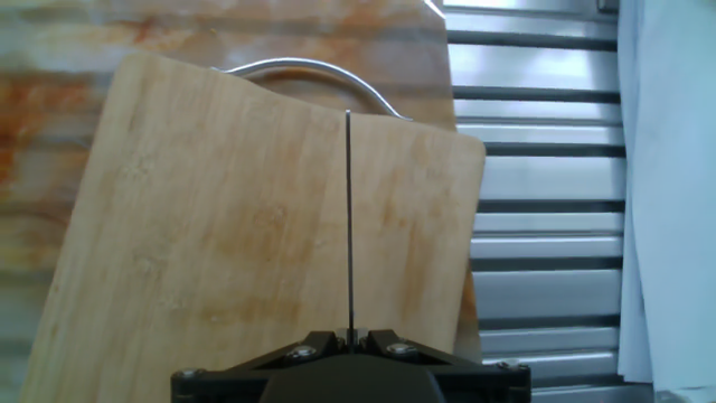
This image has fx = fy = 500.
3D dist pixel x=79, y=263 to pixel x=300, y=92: 17 centimetres
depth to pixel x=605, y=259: 36 centimetres
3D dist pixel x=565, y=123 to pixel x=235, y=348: 27 centimetres
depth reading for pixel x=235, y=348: 30 centimetres
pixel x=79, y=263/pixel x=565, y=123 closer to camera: Pixel x=79, y=263
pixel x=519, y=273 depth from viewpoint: 35 centimetres
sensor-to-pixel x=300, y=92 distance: 33 centimetres
